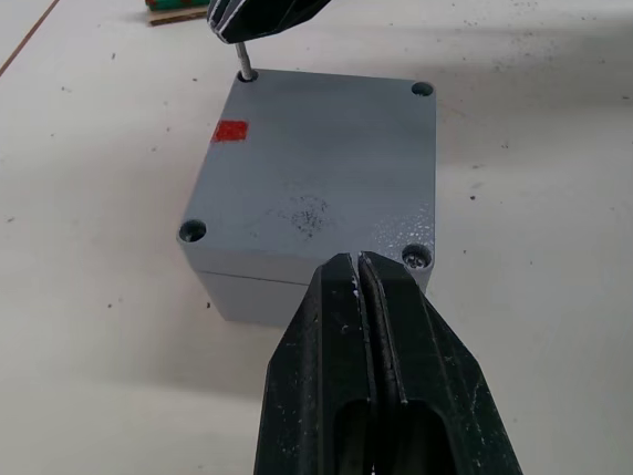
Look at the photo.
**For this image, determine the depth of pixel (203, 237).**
The camera is 12.3 cm from pixel (203, 237).

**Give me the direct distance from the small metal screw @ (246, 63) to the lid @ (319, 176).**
Roughly 5.5 cm.

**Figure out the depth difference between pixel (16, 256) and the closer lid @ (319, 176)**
Roughly 6.2 cm farther from the camera.

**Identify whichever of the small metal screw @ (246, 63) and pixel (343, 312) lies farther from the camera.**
The small metal screw @ (246, 63) is the more distant one.

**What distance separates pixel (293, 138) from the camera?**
It's roughly 13.5 cm from the lens.

